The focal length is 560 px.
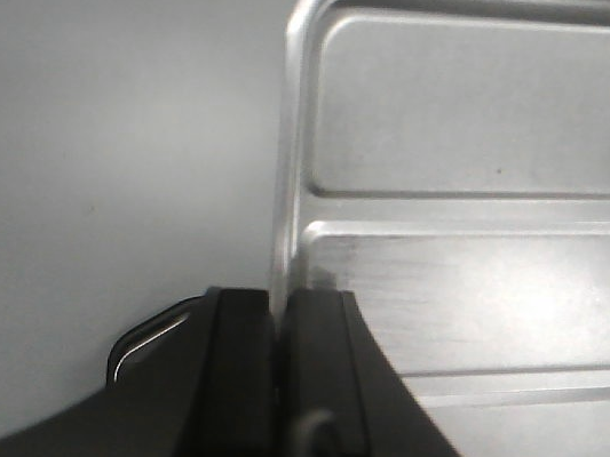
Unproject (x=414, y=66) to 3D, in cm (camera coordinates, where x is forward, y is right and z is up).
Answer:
(13.8, 2.7, 3.9)

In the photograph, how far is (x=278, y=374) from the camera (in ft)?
0.328

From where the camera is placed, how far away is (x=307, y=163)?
138mm

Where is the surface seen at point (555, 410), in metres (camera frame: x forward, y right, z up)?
(0.167, 0.070, -0.051)

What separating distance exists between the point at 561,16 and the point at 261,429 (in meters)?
0.121

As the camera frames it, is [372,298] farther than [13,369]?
No

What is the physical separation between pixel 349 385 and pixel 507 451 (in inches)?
4.17

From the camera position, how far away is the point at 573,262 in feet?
0.514

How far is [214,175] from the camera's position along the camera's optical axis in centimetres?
101.6

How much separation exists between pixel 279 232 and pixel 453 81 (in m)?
0.057

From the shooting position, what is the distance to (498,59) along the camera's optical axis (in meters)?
0.141

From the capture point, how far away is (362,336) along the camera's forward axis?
4.04 inches

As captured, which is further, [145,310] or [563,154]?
[145,310]

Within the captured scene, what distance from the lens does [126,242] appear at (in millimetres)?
979

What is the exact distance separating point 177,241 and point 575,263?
907 millimetres

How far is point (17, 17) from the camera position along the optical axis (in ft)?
3.149

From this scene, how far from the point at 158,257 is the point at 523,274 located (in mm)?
916

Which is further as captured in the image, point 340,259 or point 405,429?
point 340,259

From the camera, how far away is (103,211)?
95.9cm

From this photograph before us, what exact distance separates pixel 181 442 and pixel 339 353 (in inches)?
1.39

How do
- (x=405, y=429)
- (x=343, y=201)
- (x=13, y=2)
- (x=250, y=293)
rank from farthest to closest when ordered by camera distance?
1. (x=13, y=2)
2. (x=343, y=201)
3. (x=250, y=293)
4. (x=405, y=429)

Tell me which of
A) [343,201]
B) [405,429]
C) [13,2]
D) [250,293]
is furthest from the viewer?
[13,2]

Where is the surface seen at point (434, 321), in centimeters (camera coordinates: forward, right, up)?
(15.6, 3.5, -2.5)
